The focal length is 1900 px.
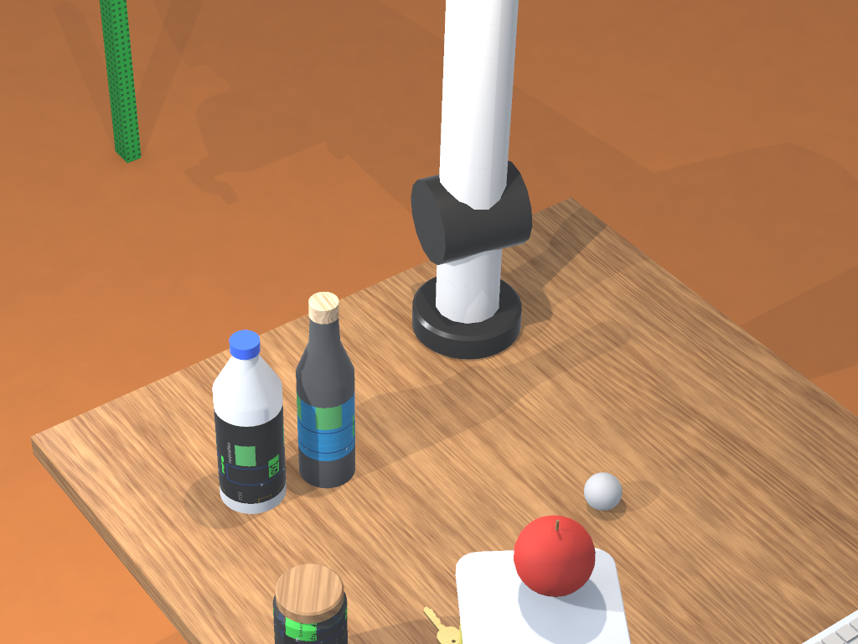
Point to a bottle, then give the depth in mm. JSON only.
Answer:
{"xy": [249, 428], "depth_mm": 1895}

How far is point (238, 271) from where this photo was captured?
3302 mm

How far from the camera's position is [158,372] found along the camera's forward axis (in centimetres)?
309.7

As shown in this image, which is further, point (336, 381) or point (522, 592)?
point (336, 381)

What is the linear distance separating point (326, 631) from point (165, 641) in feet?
3.26

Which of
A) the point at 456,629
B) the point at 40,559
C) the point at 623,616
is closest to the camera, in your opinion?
the point at 623,616

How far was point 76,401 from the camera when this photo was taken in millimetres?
3041

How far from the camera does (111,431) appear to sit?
2.06 metres

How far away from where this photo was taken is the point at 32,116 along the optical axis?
11.980 feet

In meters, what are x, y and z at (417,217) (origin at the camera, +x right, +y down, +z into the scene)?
(-0.013, -0.116, 2.115)

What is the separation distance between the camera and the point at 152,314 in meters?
3.21

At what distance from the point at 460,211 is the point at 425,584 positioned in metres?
0.41

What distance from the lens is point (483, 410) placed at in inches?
82.71

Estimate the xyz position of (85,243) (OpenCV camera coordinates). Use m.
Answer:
(-0.605, -0.138, 3.353)

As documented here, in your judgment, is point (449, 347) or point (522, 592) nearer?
point (522, 592)

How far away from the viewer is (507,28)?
1.92 metres

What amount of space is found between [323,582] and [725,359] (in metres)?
0.64

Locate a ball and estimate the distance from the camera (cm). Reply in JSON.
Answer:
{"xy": [602, 491], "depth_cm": 196.1}

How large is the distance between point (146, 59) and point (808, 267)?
1.39 meters
